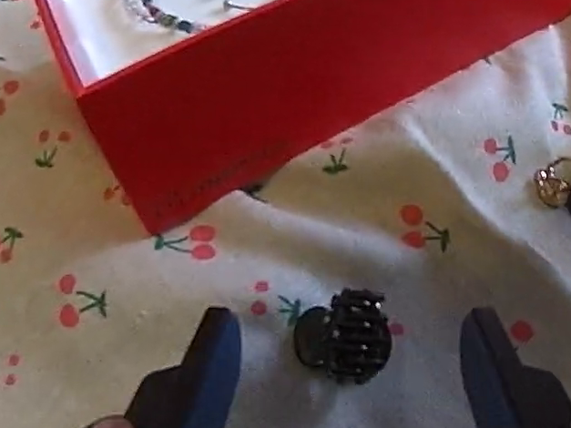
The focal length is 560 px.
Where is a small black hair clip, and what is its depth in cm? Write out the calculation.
Location: (342, 339)
Endpoints: (342, 290), (342, 382)
Size in the image = 382 − 290 = 92 px
Actual size ≈ 2.3 cm
Distance = focal length × actual size ÷ size in the image = 560 × 2.3 ÷ 92 = 14.0 cm
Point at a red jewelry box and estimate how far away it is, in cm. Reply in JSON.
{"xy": [348, 46], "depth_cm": 14.0}
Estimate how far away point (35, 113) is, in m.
0.161
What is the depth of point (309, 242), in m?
0.153
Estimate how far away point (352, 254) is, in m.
0.152
